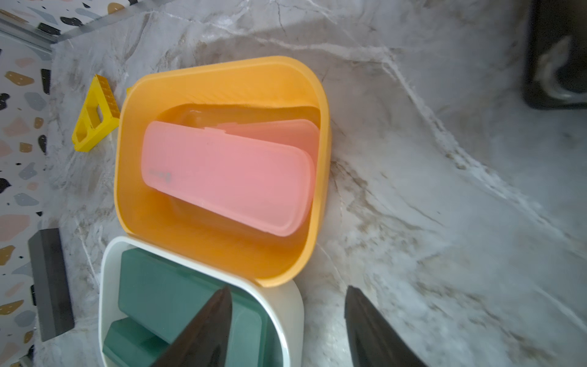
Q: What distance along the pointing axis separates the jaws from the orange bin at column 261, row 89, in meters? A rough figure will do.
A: 0.14m
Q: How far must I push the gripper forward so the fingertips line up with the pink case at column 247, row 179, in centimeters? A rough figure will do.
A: 10cm
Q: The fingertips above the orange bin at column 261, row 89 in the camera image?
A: no
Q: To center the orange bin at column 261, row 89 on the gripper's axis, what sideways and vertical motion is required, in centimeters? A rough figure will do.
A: left: 3cm, up: 7cm
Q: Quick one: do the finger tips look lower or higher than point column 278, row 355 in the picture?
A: higher
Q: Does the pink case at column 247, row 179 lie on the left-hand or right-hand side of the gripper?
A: left
